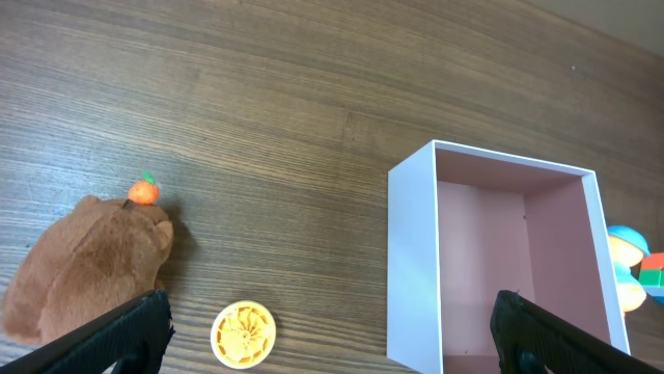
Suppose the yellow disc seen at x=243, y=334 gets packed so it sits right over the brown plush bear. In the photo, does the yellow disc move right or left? left
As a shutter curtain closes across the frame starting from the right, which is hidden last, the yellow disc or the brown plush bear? the brown plush bear
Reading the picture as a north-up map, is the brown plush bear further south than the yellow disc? no
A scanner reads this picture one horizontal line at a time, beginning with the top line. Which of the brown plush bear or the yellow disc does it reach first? the brown plush bear
